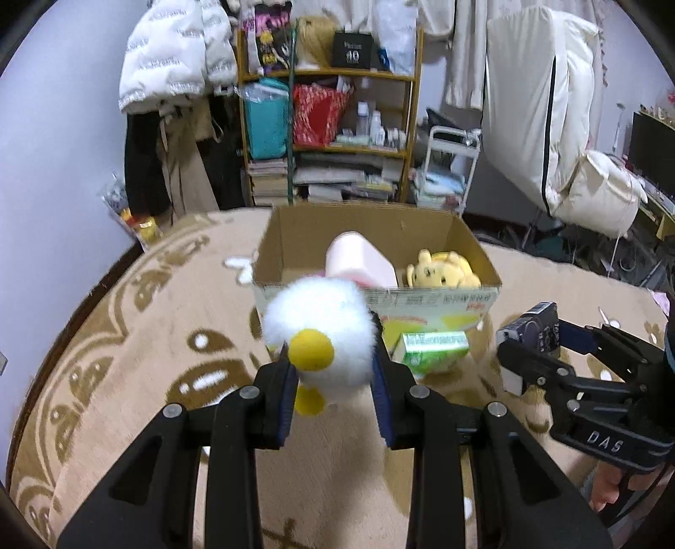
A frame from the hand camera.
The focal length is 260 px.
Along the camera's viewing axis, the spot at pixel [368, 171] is 42.2 inches out.
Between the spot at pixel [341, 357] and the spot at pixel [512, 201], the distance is 62.6 inches.
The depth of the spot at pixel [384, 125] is 40.1 inches.
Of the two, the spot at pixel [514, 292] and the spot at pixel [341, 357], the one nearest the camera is the spot at pixel [341, 357].
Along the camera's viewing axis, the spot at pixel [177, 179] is 35.6 inches out.
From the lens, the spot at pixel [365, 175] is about 42.0 inches away.
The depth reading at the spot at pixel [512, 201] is 47.7 inches.
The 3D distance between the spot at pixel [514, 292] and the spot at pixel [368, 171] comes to 34.1 inches.
